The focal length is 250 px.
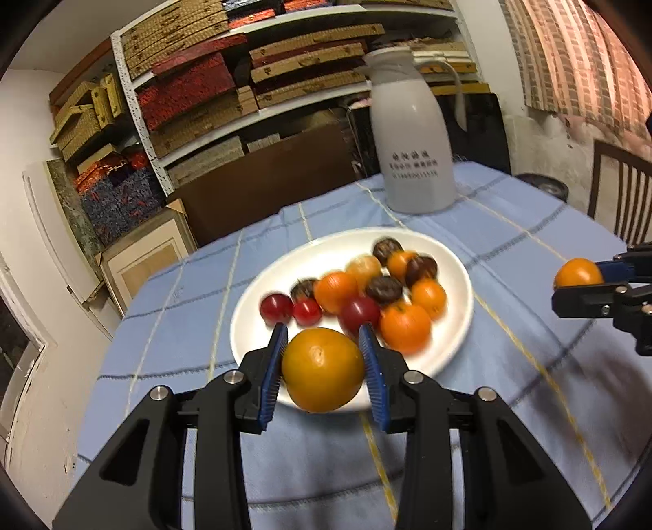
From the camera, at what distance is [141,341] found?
0.35 m

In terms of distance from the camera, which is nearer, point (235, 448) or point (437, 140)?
point (235, 448)

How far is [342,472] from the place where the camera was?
142 mm

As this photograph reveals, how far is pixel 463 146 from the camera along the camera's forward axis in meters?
1.19

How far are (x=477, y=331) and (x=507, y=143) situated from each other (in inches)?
59.39

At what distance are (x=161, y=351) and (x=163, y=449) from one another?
13.75 inches

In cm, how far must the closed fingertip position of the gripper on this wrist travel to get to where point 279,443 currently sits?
12.9

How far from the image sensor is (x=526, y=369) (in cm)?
15.0

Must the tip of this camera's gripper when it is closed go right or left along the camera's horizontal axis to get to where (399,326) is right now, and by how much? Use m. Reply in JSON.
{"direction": "right", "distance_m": 0.062}

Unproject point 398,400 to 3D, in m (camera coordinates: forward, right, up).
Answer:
(0.071, 0.025, -0.043)

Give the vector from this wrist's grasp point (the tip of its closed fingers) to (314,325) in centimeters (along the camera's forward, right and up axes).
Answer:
(14.0, -0.8, -2.7)

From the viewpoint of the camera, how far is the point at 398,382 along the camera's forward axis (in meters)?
0.08

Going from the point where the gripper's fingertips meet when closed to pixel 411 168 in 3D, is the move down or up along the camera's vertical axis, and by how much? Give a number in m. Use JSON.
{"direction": "up", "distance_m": 0.199}

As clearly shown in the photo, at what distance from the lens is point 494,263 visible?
0.864ft

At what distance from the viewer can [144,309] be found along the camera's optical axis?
1.436 ft

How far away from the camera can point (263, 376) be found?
0.271 ft

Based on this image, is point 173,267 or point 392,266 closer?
point 392,266

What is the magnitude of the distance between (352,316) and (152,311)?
432mm

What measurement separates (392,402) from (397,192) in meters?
0.41

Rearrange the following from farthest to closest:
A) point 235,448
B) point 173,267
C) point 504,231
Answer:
1. point 173,267
2. point 504,231
3. point 235,448

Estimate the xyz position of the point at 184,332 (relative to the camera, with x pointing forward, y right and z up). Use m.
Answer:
(0.342, -0.216, -0.100)

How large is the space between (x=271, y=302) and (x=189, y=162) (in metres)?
1.09

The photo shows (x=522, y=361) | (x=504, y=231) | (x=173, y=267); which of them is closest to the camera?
(x=522, y=361)

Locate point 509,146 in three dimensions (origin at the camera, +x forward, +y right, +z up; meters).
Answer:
(1.100, 1.173, 0.766)

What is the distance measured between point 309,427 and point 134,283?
131.2cm

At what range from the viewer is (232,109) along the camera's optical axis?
0.90m
